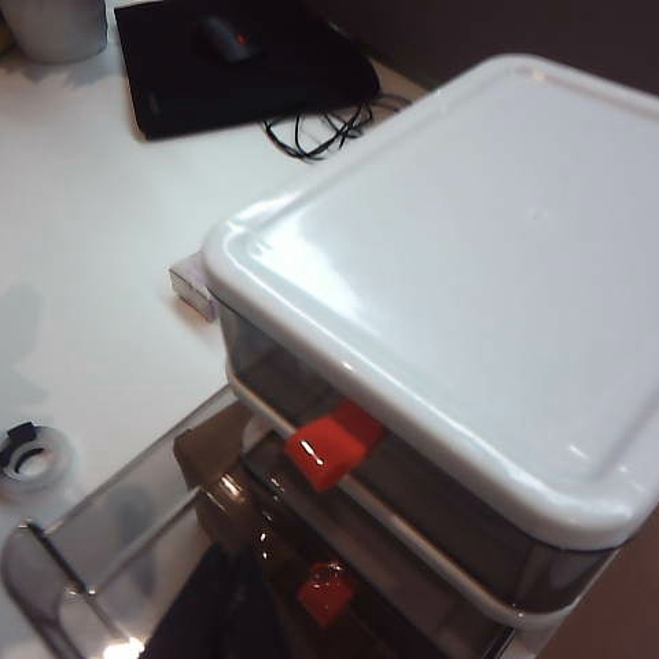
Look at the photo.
Which side of the fingers is the white lid at (496, 273) on, and how far over? Use a full sentence.
The lateral offset of the white lid at (496, 273) from the gripper fingertips is 6.2 centimeters right.
What advance is still needed to bring the fingertips level with the white lid at (496, 273)? Use a full sentence.
The gripper's remaining advance to be level with the white lid at (496, 273) is 9.0 centimeters.
